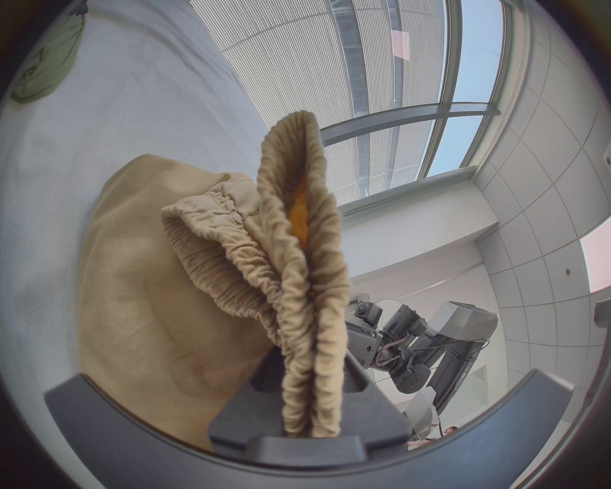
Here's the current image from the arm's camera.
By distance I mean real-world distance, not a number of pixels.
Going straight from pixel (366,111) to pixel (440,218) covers 157.9 centimetres.
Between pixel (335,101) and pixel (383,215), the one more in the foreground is pixel (335,101).
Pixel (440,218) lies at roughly 173.2 centimetres from the camera.
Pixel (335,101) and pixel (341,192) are 100.0 centimetres apart.
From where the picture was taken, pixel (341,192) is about 184.7 centimetres away.
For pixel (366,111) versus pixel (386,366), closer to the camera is pixel (386,366).
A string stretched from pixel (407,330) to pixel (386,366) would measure 7.4 centimetres.
